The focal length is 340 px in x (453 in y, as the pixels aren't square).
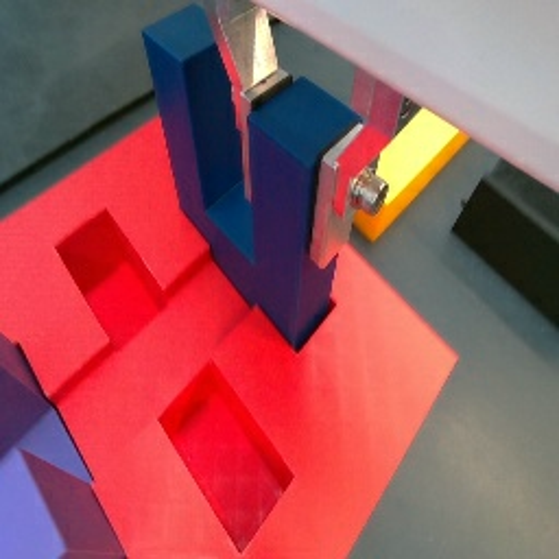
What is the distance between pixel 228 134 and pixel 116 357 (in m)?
0.11

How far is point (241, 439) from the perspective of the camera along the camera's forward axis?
0.21 meters

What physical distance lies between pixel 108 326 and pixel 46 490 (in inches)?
5.22

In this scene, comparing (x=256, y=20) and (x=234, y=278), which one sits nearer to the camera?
(x=256, y=20)

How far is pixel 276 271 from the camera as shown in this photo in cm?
16.2

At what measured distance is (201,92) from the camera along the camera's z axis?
0.509 feet

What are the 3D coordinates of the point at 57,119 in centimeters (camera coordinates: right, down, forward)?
(-18.7, -10.6, 29.5)

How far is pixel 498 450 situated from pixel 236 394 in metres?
0.18

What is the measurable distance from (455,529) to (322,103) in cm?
19.9

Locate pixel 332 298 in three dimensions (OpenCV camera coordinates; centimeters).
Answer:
(3.5, 0.7, 19.9)

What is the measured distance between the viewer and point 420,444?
221mm

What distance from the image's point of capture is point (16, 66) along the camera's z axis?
27.5cm

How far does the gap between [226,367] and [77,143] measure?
0.24m

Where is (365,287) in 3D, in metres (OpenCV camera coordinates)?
(0.055, 0.002, 0.203)

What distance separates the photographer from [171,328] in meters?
0.20

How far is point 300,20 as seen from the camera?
8.2 cm

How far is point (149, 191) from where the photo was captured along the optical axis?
22.2cm

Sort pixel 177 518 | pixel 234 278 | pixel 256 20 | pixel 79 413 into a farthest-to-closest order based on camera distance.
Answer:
pixel 234 278 → pixel 79 413 → pixel 177 518 → pixel 256 20

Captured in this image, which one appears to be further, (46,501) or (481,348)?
(481,348)

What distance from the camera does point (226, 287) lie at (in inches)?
8.22

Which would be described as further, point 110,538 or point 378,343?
point 378,343

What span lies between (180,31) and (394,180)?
0.18 meters

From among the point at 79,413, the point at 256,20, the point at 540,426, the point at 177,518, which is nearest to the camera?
the point at 256,20
